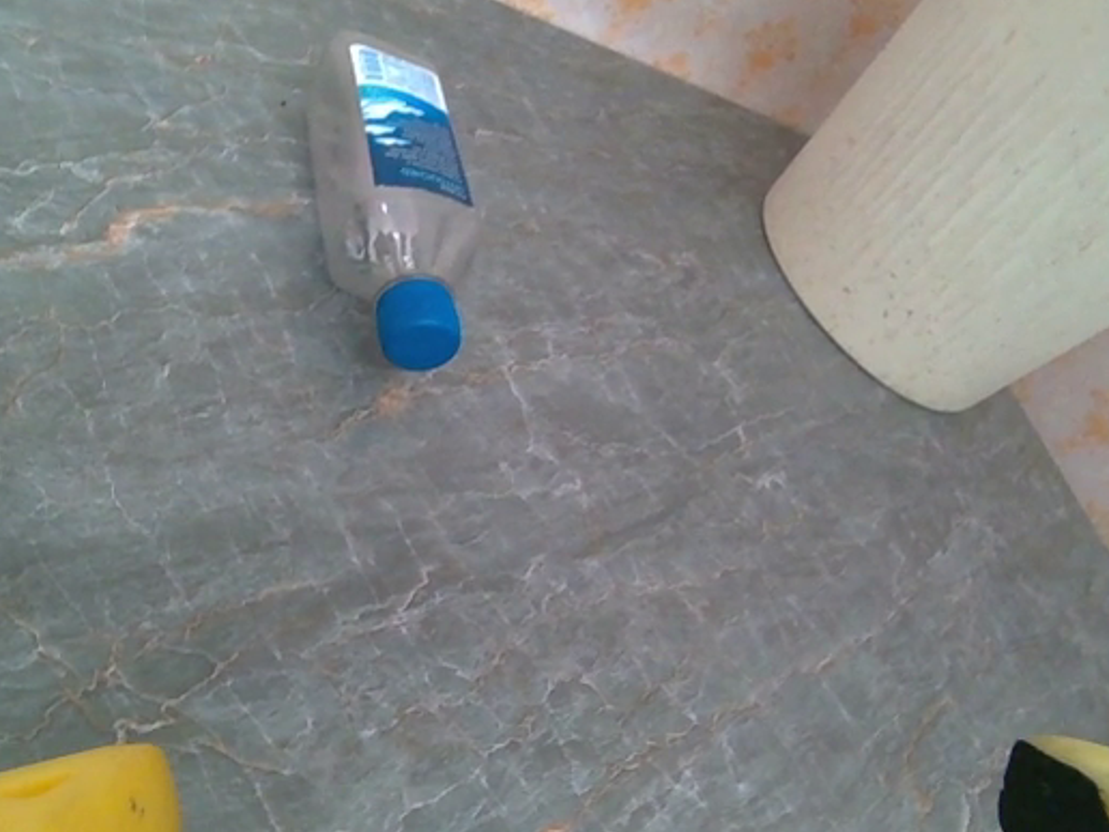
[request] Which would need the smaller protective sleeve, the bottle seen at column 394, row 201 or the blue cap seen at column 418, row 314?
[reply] the blue cap
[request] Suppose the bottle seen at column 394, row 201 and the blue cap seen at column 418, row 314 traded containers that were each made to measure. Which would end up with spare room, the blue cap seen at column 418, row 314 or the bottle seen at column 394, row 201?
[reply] the blue cap
